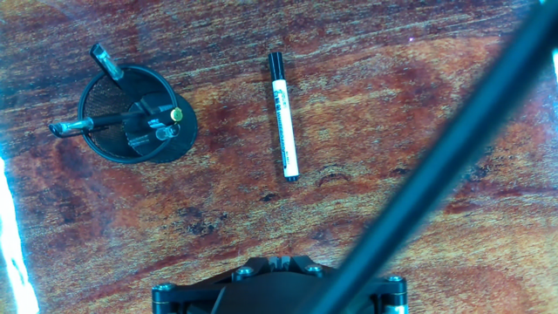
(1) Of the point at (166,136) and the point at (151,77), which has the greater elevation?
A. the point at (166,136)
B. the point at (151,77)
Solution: A
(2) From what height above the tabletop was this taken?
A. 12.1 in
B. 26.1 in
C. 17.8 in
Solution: C
